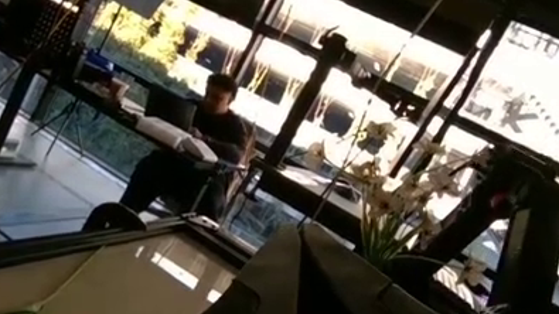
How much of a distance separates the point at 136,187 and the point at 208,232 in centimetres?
111.1

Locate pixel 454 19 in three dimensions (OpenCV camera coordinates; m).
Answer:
(0.830, -0.656, 2.253)

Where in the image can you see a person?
[207,140]

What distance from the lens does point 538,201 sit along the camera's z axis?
0.49 meters

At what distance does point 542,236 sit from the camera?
46.6 centimetres

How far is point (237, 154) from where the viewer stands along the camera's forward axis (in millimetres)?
1825

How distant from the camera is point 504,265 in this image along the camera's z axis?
1.554ft

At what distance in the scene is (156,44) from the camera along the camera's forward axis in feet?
8.82

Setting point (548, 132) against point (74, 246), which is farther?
point (548, 132)

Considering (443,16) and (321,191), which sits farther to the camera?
(443,16)

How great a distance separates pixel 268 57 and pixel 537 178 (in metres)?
2.08

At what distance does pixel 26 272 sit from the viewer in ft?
1.52

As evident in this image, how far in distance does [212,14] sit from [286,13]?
437 millimetres

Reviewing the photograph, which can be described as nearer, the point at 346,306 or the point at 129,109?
the point at 346,306

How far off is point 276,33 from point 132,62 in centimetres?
91.9

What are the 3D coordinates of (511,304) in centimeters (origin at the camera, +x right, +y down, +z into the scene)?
(21.3, 13.7, 43.4)

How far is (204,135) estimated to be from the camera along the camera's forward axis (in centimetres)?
184.7

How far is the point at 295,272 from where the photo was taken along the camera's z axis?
80 mm
